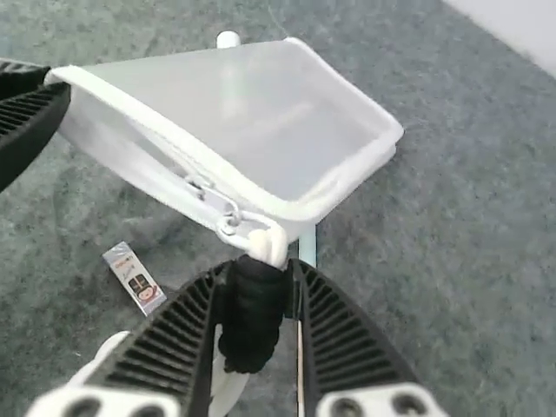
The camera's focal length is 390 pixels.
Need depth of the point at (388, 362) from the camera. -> About 87 mm
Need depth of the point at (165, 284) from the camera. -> About 258 mm
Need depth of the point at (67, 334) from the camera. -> About 241 mm
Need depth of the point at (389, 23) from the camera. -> About 370 mm
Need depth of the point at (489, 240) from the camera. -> About 299 mm
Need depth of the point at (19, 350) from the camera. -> About 234 mm
